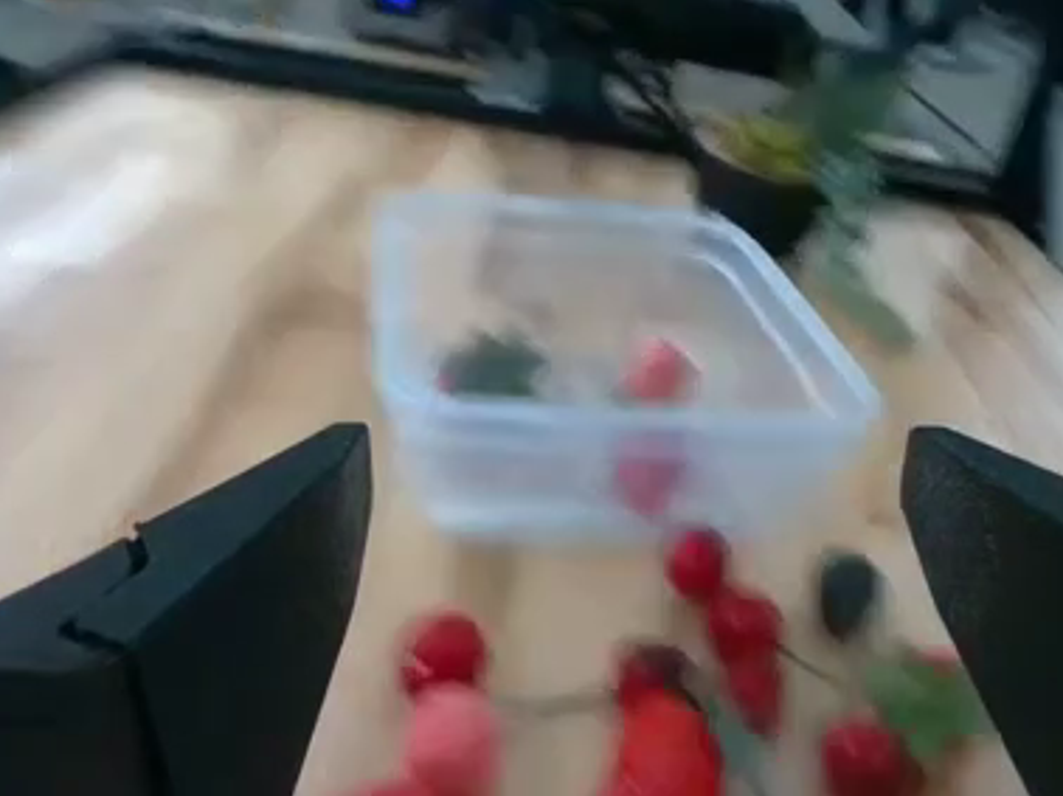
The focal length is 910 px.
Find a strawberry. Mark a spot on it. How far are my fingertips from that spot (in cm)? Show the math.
Where the fingertips would meet: at (643, 463), depth ~ 11.0 cm
Strawberry: at (698, 549), depth ~ 30.5 cm
Ahead = object depth - fingertip depth = 30.5 - 11.0 = 19.5 cm
Right of the fingertips ~ 3.7 cm
Down from the fingertips ~ 6.3 cm
Distance = sqrt(ahead**2 + right**2 + down**2) = sqrt(19.5**2 + 3.7**2 + 6.3**2) = 20.8 cm
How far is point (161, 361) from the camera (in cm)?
37.5
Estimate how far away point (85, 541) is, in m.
0.282
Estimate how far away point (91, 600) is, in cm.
6.3
